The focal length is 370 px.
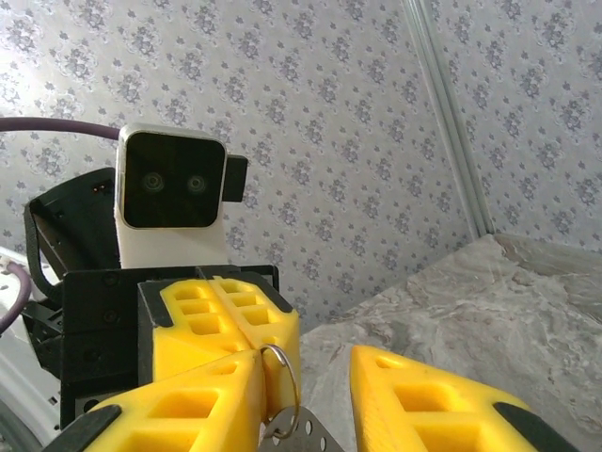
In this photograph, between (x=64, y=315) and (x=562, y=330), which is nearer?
(x=64, y=315)

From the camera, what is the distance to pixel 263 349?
0.338 ft

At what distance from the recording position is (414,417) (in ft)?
0.20

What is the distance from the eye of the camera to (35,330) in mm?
265

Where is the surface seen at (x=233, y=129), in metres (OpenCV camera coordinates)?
(-0.131, -0.186, 0.704)

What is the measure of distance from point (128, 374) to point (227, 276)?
5.9cm

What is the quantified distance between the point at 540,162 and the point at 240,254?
589 millimetres

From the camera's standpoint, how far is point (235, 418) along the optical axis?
0.06 metres

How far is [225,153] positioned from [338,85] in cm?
64.5

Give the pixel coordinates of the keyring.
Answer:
(284, 384)

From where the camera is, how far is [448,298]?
656 millimetres

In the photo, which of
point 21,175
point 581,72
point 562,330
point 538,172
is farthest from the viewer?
point 538,172

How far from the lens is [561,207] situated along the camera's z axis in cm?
66.4

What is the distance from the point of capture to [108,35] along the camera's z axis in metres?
0.63

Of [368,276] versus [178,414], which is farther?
[368,276]

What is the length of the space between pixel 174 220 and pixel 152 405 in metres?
0.11

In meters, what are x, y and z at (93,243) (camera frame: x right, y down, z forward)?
(-0.121, 0.010, 0.211)

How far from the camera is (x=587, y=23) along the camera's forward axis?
1.657 ft
